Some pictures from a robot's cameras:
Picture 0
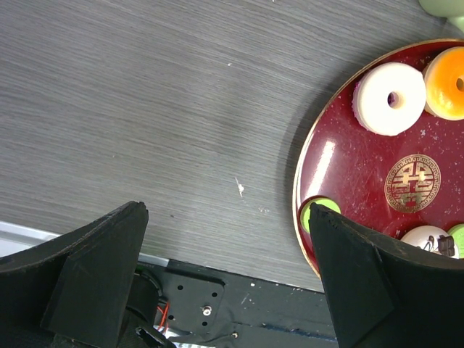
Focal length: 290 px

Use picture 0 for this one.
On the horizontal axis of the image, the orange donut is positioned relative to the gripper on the right.
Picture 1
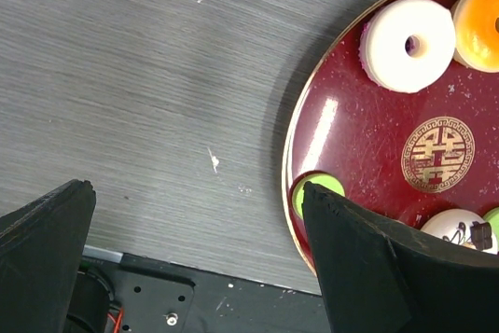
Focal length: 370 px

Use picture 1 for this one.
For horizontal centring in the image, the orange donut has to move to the left.
